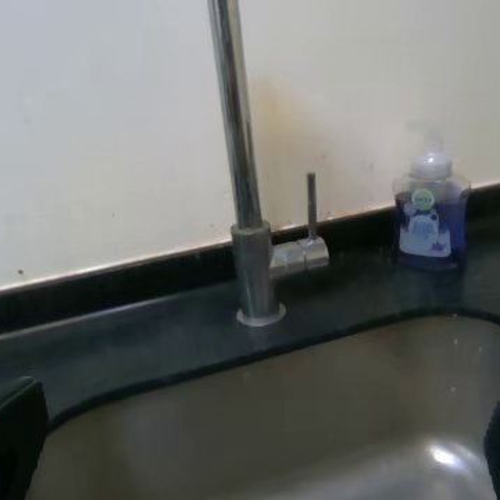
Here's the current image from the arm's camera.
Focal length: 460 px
Input: In a left-right flipped copy of this picture, which side would the soap bottle at (432, 189) be on relative to the faucet, right or left?
Output: Left
Input: Trimming the picture from its left side, which would disappear sooner: the soap bottle at (432, 189) or the faucet?
Output: The faucet
